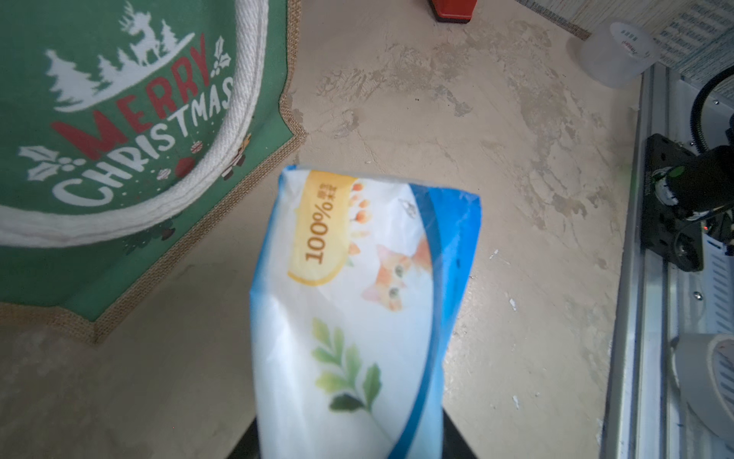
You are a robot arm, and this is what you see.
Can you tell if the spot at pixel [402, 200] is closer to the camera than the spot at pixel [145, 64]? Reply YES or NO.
YES
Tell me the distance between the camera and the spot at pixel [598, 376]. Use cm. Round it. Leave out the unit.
25
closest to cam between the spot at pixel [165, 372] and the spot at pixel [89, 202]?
spot at pixel [89, 202]
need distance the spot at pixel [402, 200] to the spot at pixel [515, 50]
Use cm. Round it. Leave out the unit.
44
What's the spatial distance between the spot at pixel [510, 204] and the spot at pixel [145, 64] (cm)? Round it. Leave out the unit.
33
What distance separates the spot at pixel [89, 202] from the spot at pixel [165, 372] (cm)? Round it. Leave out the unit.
14
